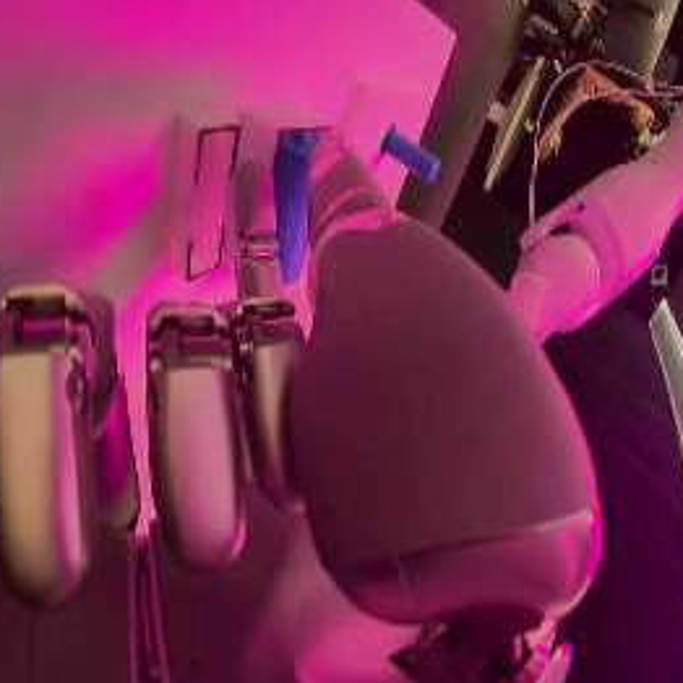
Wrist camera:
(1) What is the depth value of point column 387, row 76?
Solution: roughly 0.199 m
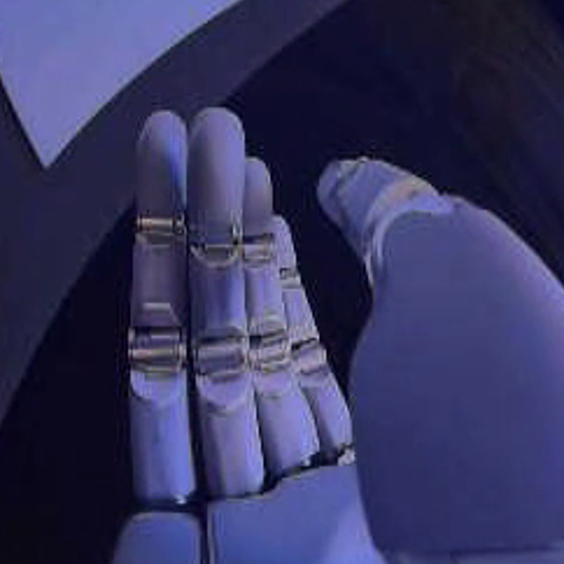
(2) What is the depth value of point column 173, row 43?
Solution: roughly 0.211 m
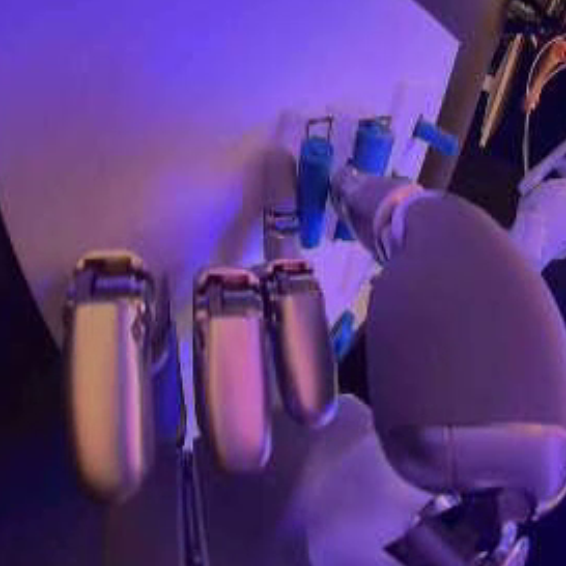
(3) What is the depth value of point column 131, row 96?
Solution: roughly 0.069 m
